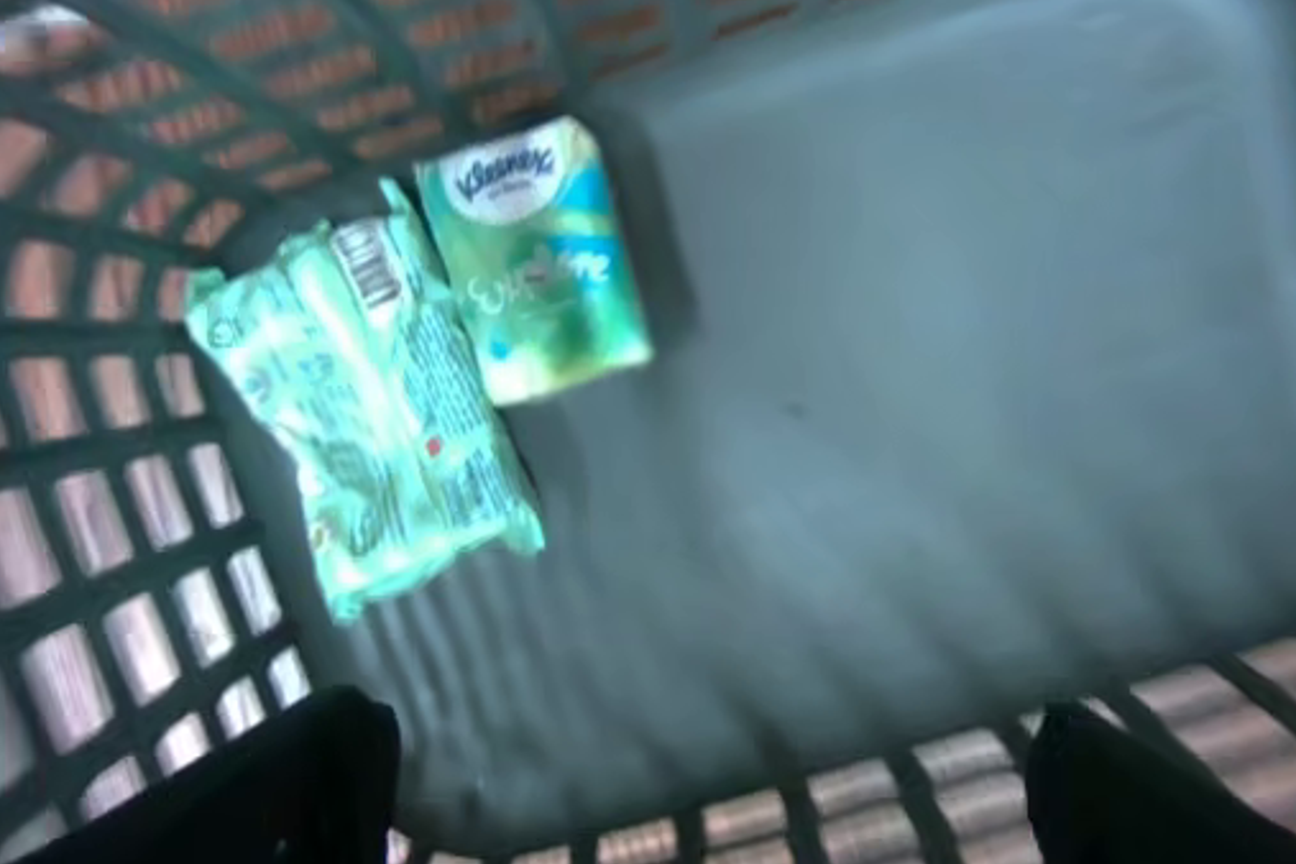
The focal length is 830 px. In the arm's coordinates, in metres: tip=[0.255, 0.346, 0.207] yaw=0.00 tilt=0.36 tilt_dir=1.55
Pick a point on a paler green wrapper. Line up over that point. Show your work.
Paler green wrapper: at (328, 333)
Going straight down, the gripper lands at: (696, 489)
Error right in the image ≈ -0.112 m
Error up in the image ≈ 0.050 m
Image right, in the arm's axes = (cos(yaw), sin(yaw)) = (cos(0.00), sin(0.00)) = (1.000, 0.000)
Image up, in the arm's axes = (-sin(yaw), cos(yaw)) = (0.000, 1.000)
Move = error right · image right + error up · image up = -0.112 · (1.000, 0.000) + 0.050 · (0.000, 1.000) = (-0.112, 0.050) m
New position = tip + move = (0.255, 0.346) + (-0.112, 0.050) = (0.143, 0.396) m
Distance to move = √((-0.112)² + 0.050²) = 0.123 m
Lined up already (within 0.02 m)? 0.123 ≥ 0.02, so no
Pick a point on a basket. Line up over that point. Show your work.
Basket: at (141, 121)
Going straight down, the gripper lands at: (696, 489)
Error right in the image ≈ -0.130 m
Error up in the image ≈ 0.097 m
Image right, in the arm's axes = (cos(yaw), sin(yaw)) = (cos(0.00), sin(0.00)) = (1.000, 0.000)
Image up, in the arm's axes = (-sin(yaw), cos(yaw)) = (0.000, 1.000)
Move = error right · image right + error up · image up = -0.130 · (1.000, 0.000) + 0.097 · (0.000, 1.000) = (-0.130, 0.097) m
New position = tip + move = (0.255, 0.346) + (-0.130, 0.097) = (0.125, 0.443) m
Distance to move = √((-0.130)² + 0.097²) = 0.162 m
Lined up already (within 0.02 m)? 0.162 ≥ 0.02, so no
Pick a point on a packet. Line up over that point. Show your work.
Packet: at (515, 195)
Going straight down, the gripper lands at: (696, 489)
Error right in the image ≈ -0.053 m
Error up in the image ≈ 0.089 m
Image right, in the arm's axes = (cos(yaw), sin(yaw)) = (cos(0.00), sin(0.00)) = (1.000, 0.000)
Image up, in the arm's axes = (-sin(yaw), cos(yaw)) = (0.000, 1.000)
Move = error right · image right + error up · image up = -0.053 · (1.000, 0.000) + 0.089 · (0.000, 1.000) = (-0.053, 0.089) m
New position = tip + move = (0.255, 0.346) + (-0.053, 0.089) = (0.202, 0.435) m
Distance to move = √((-0.053)² + 0.089²) = 0.104 m
Lined up already (within 0.02 m)? 0.104 ≥ 0.02, so no
